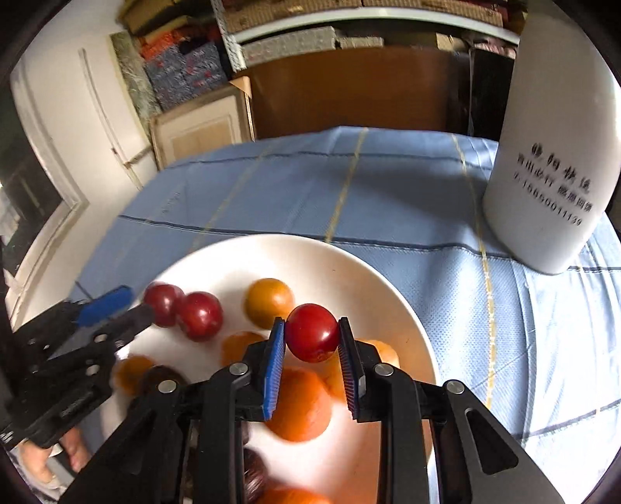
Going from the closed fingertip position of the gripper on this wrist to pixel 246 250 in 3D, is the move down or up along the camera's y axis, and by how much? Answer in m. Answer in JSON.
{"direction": "up", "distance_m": 0.048}

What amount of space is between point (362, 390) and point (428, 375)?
0.067 m

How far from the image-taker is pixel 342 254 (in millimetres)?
171

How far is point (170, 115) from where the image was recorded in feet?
2.914

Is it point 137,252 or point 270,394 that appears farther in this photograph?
point 137,252

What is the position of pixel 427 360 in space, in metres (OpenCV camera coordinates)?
(0.065, 0.054, 0.116)

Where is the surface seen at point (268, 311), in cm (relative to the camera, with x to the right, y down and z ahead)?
(-2.9, 3.1, 15.2)

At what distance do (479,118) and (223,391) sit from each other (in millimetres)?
977

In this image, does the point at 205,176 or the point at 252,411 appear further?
the point at 205,176

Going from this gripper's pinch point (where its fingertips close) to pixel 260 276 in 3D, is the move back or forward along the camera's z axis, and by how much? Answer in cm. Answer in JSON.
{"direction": "forward", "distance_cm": 6.7}

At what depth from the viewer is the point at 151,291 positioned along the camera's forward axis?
160mm

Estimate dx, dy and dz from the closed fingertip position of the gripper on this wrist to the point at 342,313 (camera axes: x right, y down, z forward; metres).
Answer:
(0.021, -0.001, 0.039)

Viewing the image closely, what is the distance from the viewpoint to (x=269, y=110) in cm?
84.5

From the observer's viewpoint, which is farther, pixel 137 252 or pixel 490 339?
pixel 137 252

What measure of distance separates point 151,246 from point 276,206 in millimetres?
193

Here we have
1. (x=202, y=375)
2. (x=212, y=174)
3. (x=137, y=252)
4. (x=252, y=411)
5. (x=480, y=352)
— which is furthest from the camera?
(x=212, y=174)

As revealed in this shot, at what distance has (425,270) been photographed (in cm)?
18.7

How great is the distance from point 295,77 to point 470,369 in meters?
1.013

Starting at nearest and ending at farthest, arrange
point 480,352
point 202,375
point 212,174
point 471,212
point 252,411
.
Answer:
point 252,411 < point 480,352 < point 202,375 < point 471,212 < point 212,174

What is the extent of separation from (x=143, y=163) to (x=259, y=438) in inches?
57.31

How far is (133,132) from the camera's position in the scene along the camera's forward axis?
879 mm

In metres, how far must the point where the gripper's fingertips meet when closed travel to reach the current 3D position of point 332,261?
0.061

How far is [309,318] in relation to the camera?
115 mm

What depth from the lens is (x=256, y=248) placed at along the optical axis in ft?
0.643

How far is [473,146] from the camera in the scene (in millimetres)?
286

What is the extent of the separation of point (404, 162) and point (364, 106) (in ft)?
2.178

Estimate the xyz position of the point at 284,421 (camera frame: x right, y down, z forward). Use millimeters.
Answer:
(-14, 79, 101)
